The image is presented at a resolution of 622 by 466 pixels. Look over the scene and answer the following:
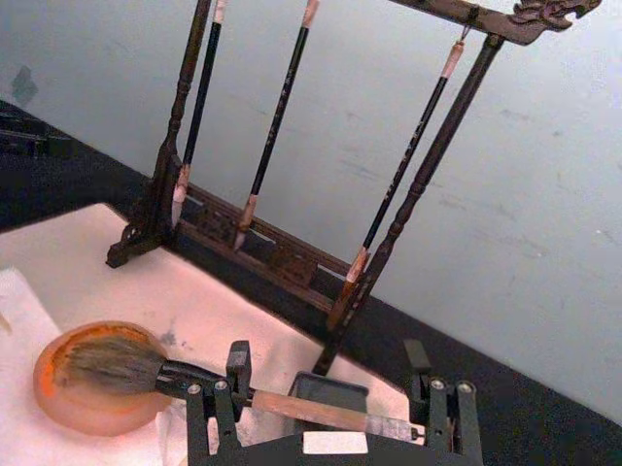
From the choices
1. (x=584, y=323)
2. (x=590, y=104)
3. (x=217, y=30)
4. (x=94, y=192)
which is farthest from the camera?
(x=94, y=192)

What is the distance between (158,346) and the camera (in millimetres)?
329

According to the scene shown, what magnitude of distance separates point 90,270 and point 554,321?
1.793ft

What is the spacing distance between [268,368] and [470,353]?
28.7cm

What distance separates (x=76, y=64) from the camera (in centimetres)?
64.0

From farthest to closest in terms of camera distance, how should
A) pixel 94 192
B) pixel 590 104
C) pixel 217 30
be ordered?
pixel 94 192, pixel 590 104, pixel 217 30

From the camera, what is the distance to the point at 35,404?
27.1 centimetres

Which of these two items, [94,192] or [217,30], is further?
[94,192]

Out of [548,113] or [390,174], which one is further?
[390,174]

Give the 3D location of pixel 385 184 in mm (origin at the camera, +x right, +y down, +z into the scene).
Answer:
(101, -64, 502)

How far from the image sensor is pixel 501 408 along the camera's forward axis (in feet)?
1.407

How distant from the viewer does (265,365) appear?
0.370 meters

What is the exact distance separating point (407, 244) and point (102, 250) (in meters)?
0.378

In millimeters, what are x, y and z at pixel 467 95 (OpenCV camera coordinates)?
(122, -106, 292)

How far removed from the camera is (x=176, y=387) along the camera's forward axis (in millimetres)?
276

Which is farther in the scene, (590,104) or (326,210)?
(326,210)

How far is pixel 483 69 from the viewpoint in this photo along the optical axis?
285mm

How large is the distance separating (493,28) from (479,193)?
0.739ft

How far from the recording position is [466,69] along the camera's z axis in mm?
428

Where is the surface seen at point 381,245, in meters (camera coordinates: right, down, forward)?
(0.067, 0.011, 0.354)

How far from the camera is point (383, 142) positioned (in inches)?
19.17

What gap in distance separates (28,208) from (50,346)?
0.805 feet

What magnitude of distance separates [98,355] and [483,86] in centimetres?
45.8
